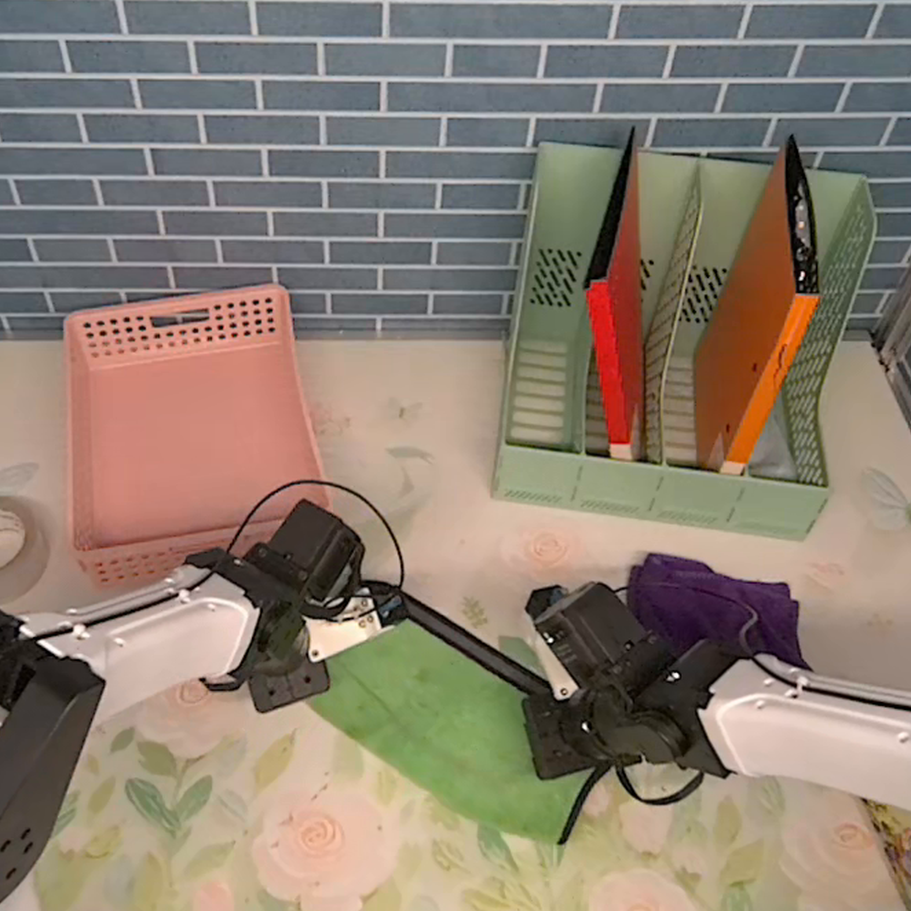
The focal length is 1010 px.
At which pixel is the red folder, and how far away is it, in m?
(617, 264), 0.874 m
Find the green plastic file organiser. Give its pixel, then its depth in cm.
(687, 321), 117.9 cm
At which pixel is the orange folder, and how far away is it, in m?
(758, 332), 0.864 m
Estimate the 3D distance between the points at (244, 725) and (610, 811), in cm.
33.3
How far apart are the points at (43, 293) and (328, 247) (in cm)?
35.3
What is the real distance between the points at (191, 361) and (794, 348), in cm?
66.5
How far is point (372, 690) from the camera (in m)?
0.928
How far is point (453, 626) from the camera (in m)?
0.984
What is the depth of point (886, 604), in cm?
100.1
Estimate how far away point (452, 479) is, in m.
1.120
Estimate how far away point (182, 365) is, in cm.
119.9
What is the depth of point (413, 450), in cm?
112.4
